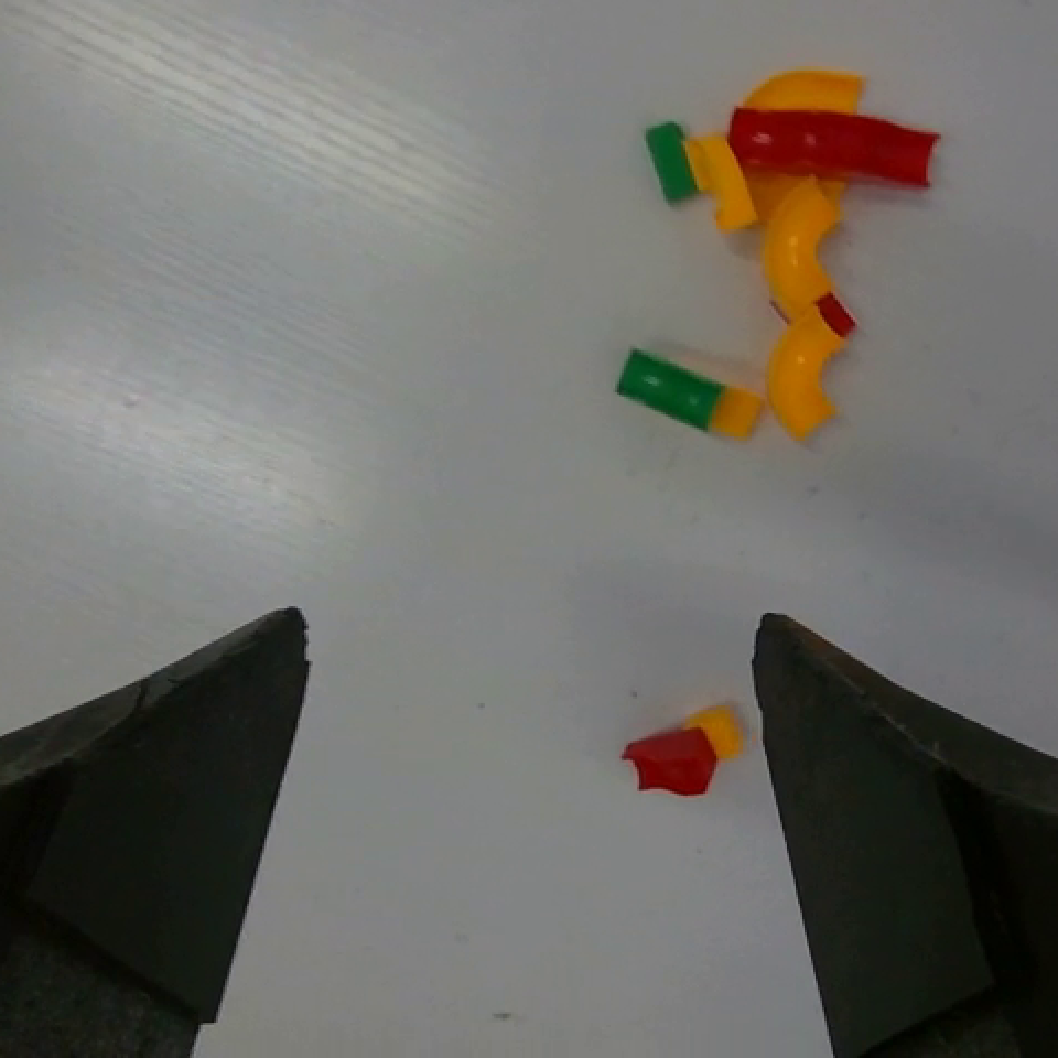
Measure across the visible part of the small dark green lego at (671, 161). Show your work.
Real span: about 2.4 cm
Endpoints: (662, 124), (680, 198)
Span in pixels = sqrt((680 - 662)^2 + (198 - 124)^2) = 76 px
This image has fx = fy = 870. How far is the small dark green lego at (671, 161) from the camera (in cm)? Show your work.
Depth = focal length * real span / span in pixels = 870 * 2.4 / 76 = 27.5 cm
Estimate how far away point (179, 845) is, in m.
0.10
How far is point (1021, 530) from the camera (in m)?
0.30
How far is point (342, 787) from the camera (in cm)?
34.0
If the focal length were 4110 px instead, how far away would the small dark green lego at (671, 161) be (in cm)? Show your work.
Depth = focal length * real span / span in pixels = 4110 * 2.4 / 76 = 129.8 cm
